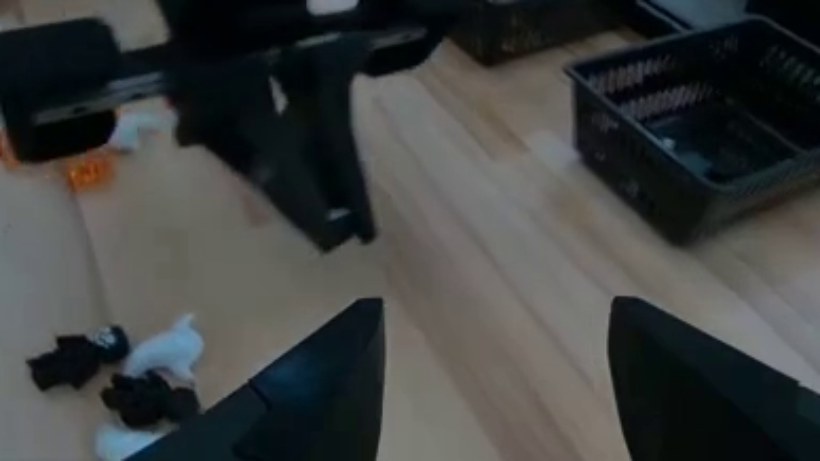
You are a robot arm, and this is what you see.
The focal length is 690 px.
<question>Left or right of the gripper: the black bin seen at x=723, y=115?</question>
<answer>right</answer>
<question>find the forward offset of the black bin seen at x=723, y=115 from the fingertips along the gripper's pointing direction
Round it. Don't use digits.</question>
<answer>thirty-three centimetres</answer>
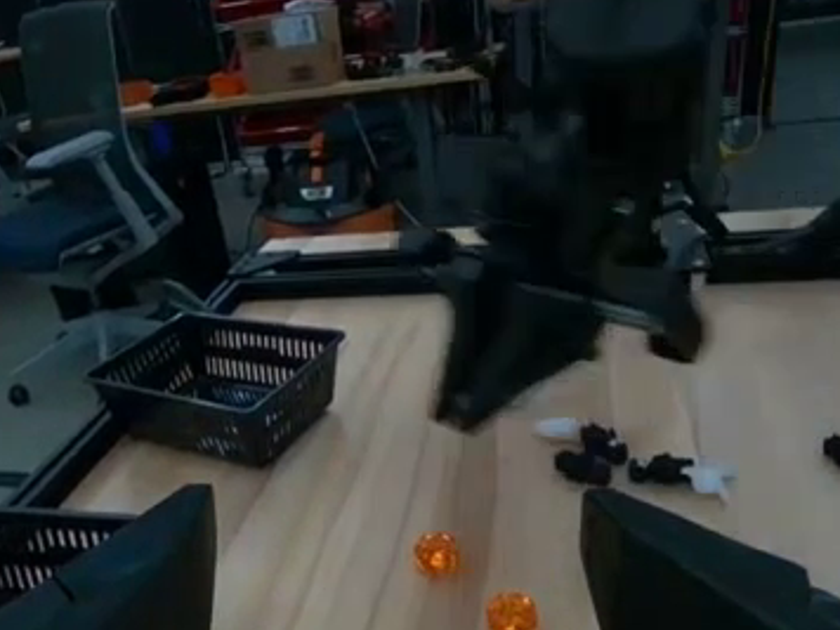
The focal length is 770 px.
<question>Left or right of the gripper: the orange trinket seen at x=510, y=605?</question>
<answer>right</answer>
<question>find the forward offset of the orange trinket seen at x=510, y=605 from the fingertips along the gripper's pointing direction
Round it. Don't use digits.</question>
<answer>twenty centimetres</answer>
